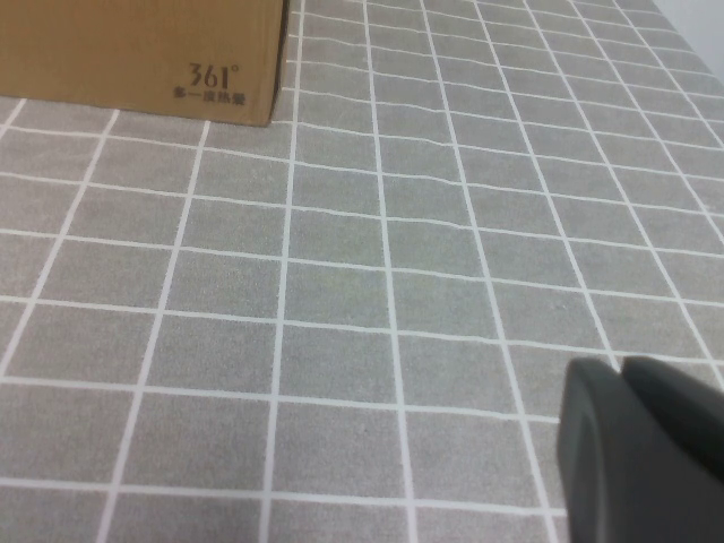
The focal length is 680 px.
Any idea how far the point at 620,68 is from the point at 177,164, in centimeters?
41.3
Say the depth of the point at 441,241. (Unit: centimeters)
38.6
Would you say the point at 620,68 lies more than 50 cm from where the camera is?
Yes.
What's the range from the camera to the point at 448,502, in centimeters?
26.2
